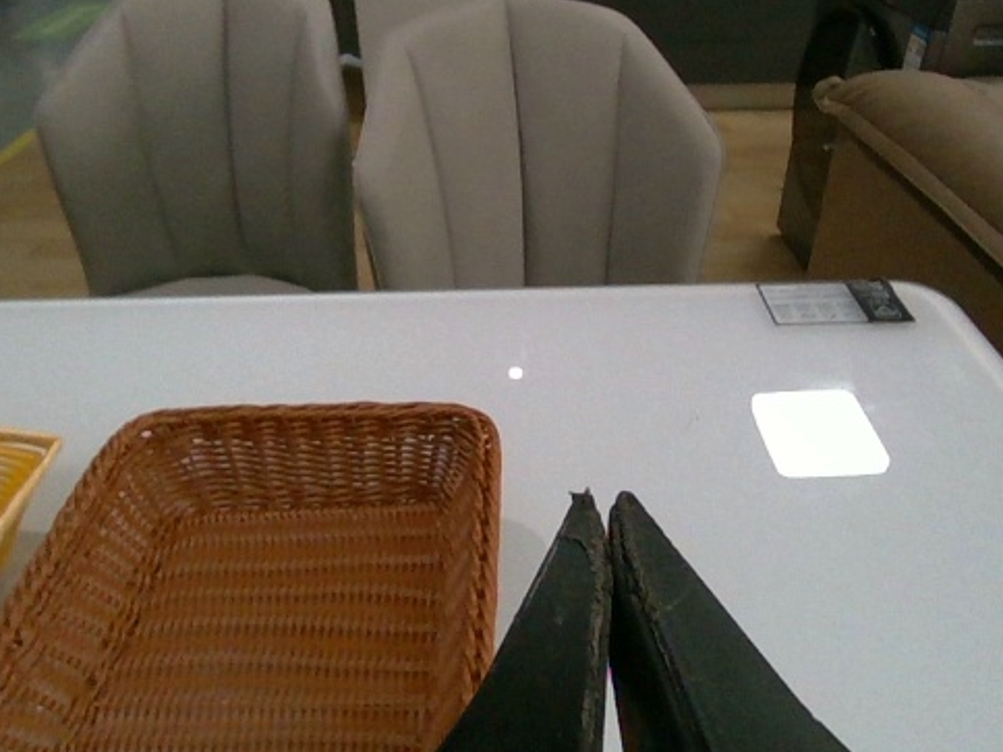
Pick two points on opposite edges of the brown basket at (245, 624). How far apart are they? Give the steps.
Actual size: about 24.8 cm
Opposite edges: (3, 612), (494, 612)
Size in pixels = 494 - 3 = 491 px
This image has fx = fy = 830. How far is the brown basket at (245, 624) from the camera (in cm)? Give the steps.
Depth = focal length * actual size / size in pixels = 830 * 24.8 / 491 = 41.9 cm
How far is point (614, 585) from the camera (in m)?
0.084
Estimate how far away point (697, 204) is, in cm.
98.0
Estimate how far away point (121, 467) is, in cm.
50.7
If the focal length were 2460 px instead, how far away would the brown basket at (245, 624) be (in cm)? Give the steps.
Depth = focal length * actual size / size in pixels = 2460 * 24.8 / 491 = 124.3 cm
